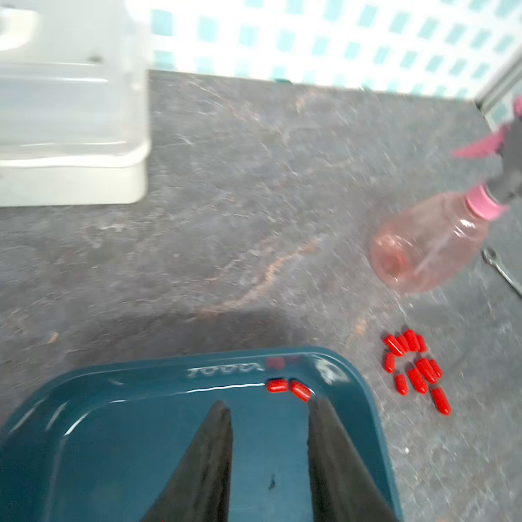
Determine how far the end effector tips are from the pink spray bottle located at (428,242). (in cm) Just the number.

26.0

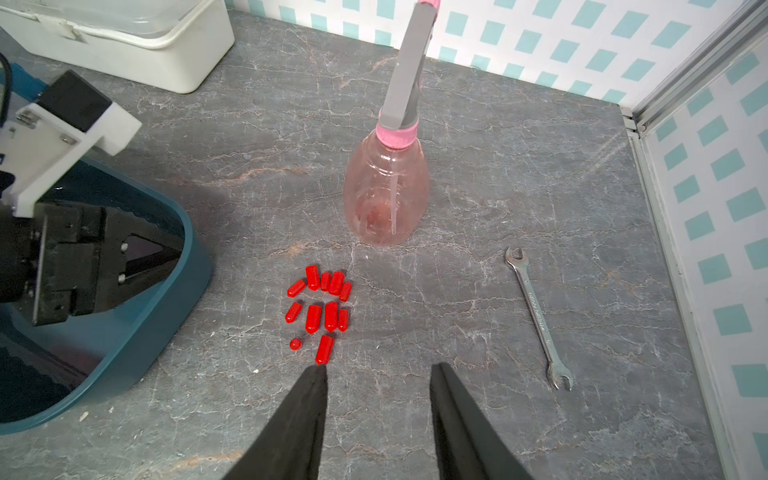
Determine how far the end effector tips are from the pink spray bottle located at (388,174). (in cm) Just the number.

15.7

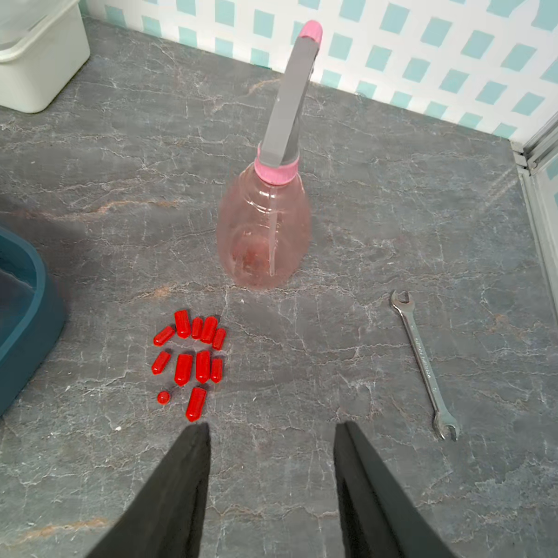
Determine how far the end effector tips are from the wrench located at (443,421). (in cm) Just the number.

25.7

